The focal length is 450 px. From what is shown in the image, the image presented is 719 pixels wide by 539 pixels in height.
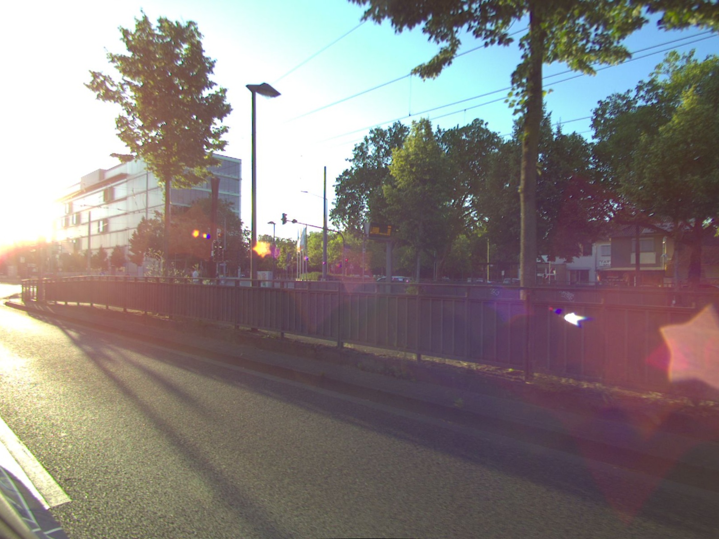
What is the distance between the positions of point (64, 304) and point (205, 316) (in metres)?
10.2

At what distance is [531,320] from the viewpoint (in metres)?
4.60

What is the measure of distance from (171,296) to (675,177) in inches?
553

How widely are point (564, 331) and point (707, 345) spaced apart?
1135 millimetres

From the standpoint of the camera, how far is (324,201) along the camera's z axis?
4336 centimetres

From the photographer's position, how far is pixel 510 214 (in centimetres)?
2752

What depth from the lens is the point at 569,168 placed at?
26150 millimetres

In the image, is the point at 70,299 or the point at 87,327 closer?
the point at 87,327

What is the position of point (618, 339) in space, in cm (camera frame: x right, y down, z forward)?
(235, 62, 401)

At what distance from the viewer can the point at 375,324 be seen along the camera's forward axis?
19.8 feet

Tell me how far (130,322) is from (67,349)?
8.97ft

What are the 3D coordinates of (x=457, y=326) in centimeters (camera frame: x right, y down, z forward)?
(115, 65, 520)

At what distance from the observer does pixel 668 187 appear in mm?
12986

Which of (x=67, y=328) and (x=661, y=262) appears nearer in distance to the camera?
(x=67, y=328)

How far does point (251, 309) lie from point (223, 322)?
3.35 feet

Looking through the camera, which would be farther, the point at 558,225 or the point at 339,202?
the point at 339,202

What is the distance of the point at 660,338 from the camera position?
3.83 m

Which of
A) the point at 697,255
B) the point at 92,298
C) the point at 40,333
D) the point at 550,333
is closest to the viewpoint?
the point at 550,333

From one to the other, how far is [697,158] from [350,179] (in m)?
40.7

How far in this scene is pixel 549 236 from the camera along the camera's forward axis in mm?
28538

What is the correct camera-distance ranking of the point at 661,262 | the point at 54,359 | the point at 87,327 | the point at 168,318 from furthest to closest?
the point at 661,262
the point at 87,327
the point at 168,318
the point at 54,359

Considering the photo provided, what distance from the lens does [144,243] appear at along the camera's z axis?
75048 millimetres

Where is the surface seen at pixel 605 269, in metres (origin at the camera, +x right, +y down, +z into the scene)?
(26.38, -0.01, 47.37)
